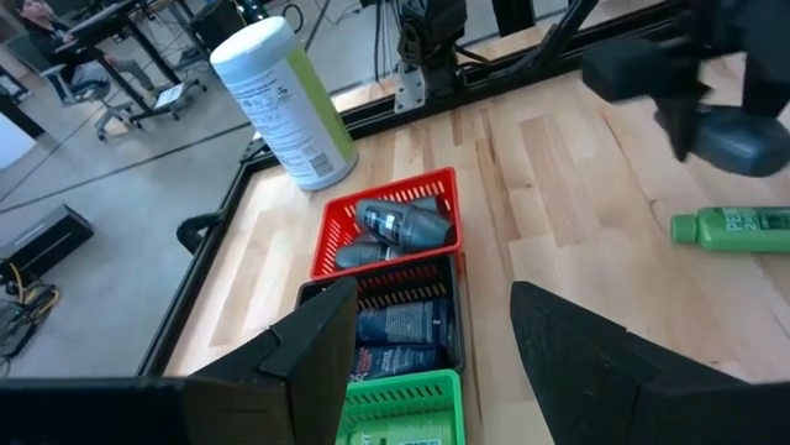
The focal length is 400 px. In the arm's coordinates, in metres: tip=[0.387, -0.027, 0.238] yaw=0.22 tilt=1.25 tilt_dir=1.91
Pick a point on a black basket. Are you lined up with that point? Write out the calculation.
Black basket: at (398, 284)
Spot straight below the gripper: below the picture
Offset right in the picture ≈ -0.080 m
Offset up in the picture ≈ 0.187 m
Picture right, in the arm's axes = (cos(yaw), sin(yaw)) = (cos(0.22), sin(0.22)) = (0.976, 0.218)
Picture up, in the arm's axes = (-sin(yaw), cos(yaw)) = (-0.218, 0.976)
Move = offset right × picture right + offset up × picture up = -0.080 × (0.976, 0.218) + 0.187 × (-0.218, 0.976) = (-0.119, 0.165) m
Goal = tip + move = (0.387, -0.027) + (-0.119, 0.165) = (0.268, 0.138) m
Length of the move = √((-0.119)² + 0.165²) = 0.203 m
Lined up (within 0.02 m)? 0.203 ≥ 0.02, so no
